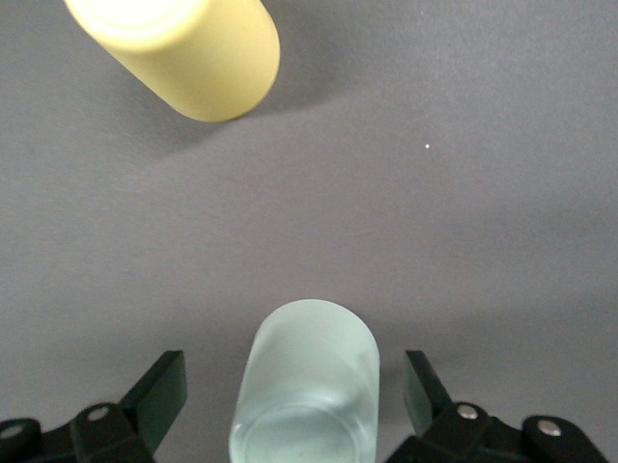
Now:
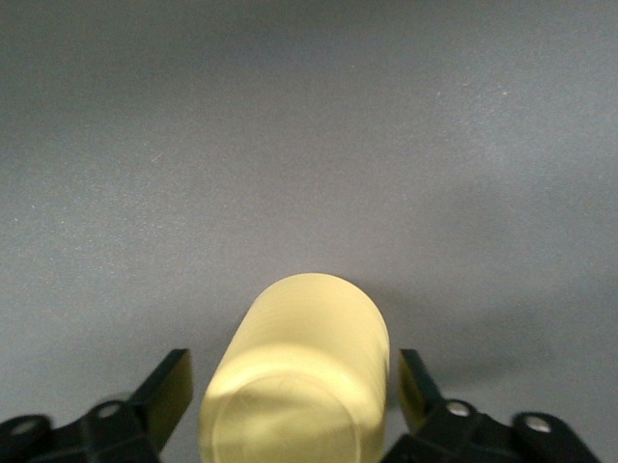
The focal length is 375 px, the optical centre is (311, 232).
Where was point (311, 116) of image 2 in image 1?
out of view
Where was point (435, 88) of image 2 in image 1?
out of view
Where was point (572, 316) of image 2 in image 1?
[440, 26]
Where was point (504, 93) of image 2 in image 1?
out of view
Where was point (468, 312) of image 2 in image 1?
[349, 19]
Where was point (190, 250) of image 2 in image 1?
out of view
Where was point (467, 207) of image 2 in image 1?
out of view
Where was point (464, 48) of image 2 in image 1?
out of view
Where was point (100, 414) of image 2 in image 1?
on the gripper
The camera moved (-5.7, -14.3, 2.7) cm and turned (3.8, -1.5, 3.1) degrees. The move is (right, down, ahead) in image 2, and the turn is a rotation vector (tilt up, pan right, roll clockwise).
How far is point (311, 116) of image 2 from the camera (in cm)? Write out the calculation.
Match in image 1: out of view, so can't triangulate
Depth ≈ 18.6 cm
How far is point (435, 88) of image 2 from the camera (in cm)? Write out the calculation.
Match in image 1: out of view, so can't triangulate
Depth ≈ 18.1 cm
